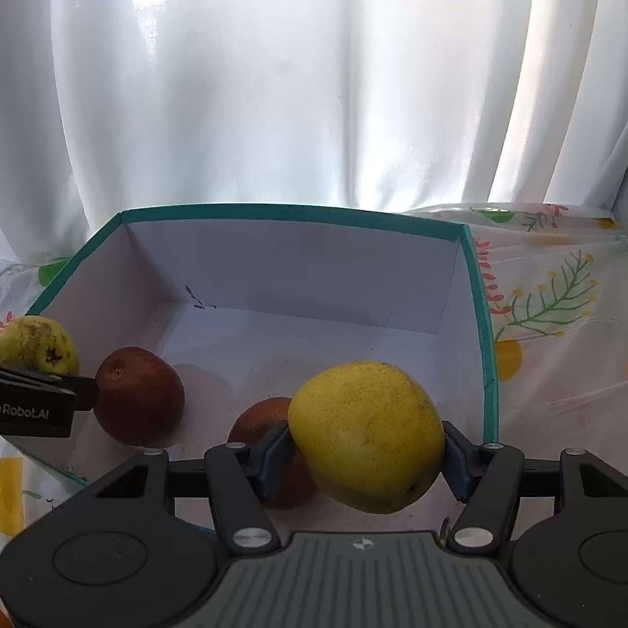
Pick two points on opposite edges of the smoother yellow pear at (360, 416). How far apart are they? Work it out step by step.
Real span ≈ 4.9 cm
Endpoints: (334, 367), (407, 505)
Apparent span = √((407 − 334)² + (505 − 367)²) = 156 px
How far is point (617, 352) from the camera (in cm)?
30.1
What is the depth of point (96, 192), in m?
0.321
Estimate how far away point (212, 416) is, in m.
0.258
